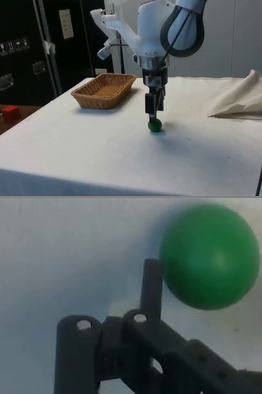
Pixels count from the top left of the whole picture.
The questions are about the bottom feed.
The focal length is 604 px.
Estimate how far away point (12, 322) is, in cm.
30.1
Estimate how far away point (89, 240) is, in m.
0.27
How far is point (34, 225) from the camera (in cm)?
26.7
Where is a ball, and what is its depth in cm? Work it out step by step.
Position in the image: (210, 256)
Endpoints: (200, 204), (219, 308)
Apparent size = √((219 - 200)² + (308 - 204)²) = 106 px
Actual size ≈ 4.2 cm
Distance = focal length × actual size / apparent size = 604 × 4.2 / 106 = 23.9 cm
